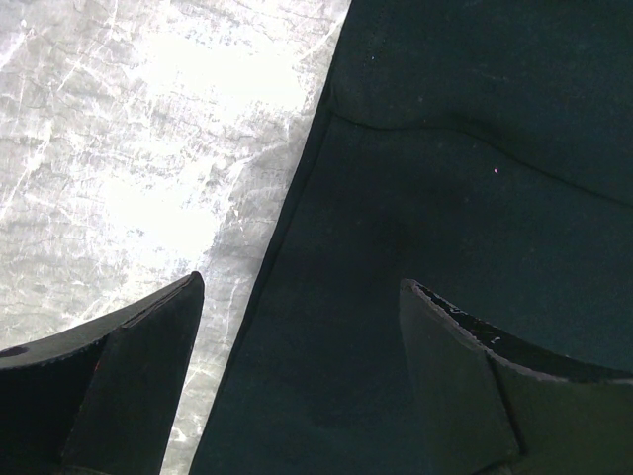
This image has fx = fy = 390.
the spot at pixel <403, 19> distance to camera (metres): 0.19
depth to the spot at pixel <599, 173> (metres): 0.21
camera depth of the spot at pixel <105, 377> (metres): 0.08
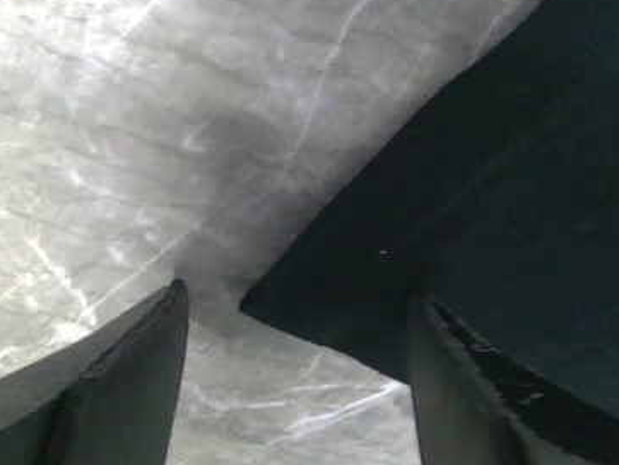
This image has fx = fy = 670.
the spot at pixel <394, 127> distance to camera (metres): 0.13
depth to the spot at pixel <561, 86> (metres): 0.12
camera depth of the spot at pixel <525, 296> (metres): 0.15
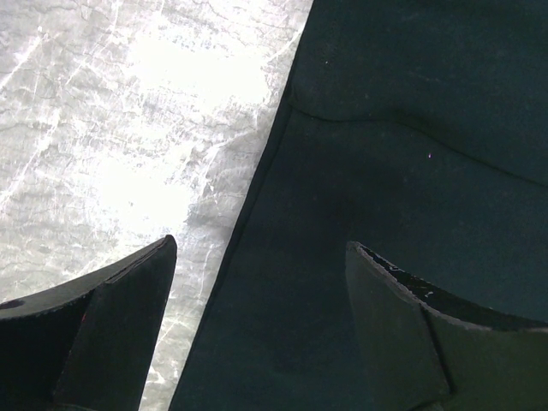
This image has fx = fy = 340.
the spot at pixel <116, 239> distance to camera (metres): 0.22
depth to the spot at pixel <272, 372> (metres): 0.25
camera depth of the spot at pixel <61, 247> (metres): 0.21
